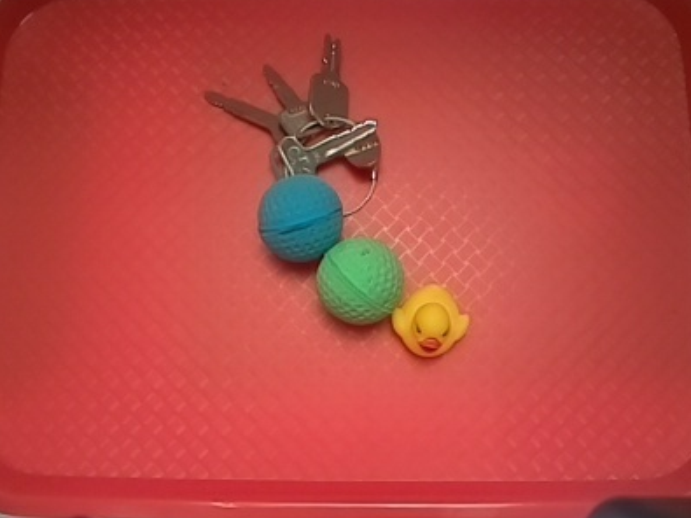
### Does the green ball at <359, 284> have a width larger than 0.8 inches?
Yes.

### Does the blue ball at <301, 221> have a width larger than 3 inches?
No.

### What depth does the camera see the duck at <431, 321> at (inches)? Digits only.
10.2

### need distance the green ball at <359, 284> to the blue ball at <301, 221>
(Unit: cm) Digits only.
3.8

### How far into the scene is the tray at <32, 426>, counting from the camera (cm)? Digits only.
28.6

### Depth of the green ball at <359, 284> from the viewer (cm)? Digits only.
25.6

